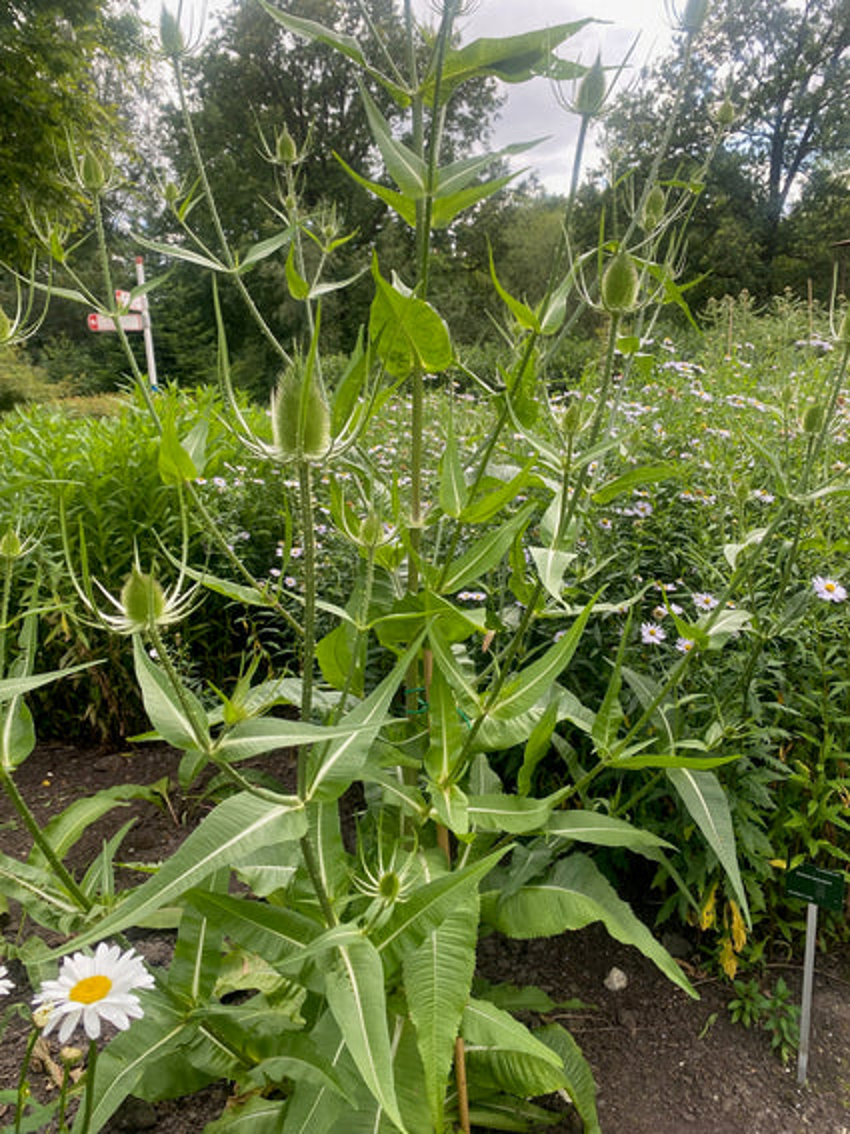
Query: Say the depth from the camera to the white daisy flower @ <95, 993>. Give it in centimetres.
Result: 76.9
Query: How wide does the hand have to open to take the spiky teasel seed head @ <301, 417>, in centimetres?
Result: 4.0
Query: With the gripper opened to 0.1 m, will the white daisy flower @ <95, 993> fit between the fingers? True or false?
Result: true
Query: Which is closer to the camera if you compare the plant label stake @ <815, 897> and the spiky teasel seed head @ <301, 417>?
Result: spiky teasel seed head
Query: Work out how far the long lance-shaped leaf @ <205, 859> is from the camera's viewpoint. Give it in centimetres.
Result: 68.0
